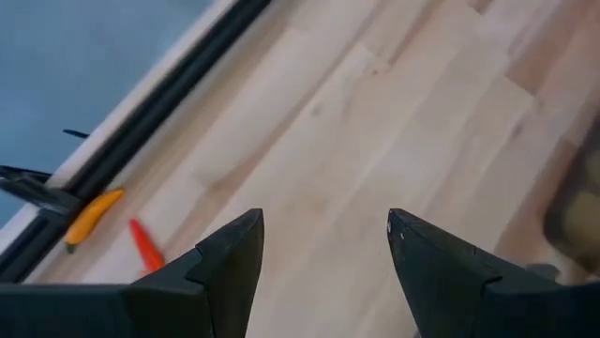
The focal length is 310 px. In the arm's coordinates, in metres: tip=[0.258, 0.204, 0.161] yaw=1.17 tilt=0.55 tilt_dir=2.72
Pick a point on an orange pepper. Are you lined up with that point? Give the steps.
Orange pepper: pixel (94, 216)
Going straight down, the gripper lands at: (312, 230)
Gap right in the picture ≈ -0.191 m
Gap up in the picture ≈ 0.012 m
Picture right, in the arm's axes = (cos(yaw), sin(yaw)) = (cos(1.17), sin(1.17)) = (0.390, 0.921)
Picture up, in the arm's axes = (-sin(yaw), cos(yaw)) = (-0.921, 0.390)
Move = gap right × picture right + gap up × picture up = -0.191 × (0.390, 0.921) + 0.012 × (-0.921, 0.390) = (-0.086, -0.171) m
Target = tip + move = (0.258, 0.204) + (-0.086, -0.171) = (0.172, 0.033) m
Length of the move = √((-0.086)² + (-0.171)²) = 0.191 m
Lined up (within 0.02 m)? 0.191 ≥ 0.02, so no
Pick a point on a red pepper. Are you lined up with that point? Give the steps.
Red pepper: pixel (145, 246)
Going straight down, the gripper lands at: (312, 230)
Gap right in the picture ≈ -0.147 m
Gap up in the picture ≈ -0.014 m
Picture right, in the arm's axes = (cos(yaw), sin(yaw)) = (cos(1.17), sin(1.17)) = (0.390, 0.921)
Picture up, in the arm's axes = (-sin(yaw), cos(yaw)) = (-0.921, 0.390)
Move = gap right × picture right + gap up × picture up = -0.147 × (0.390, 0.921) + (-0.014) × (-0.921, 0.390) = (-0.044, -0.141) m
Target = tip + move = (0.258, 0.204) + (-0.044, -0.141) = (0.214, 0.063) m
Length of the move = √((-0.044)² + (-0.141)²) = 0.148 m
Lined up (within 0.02 m)? 0.148 ≥ 0.02, so no
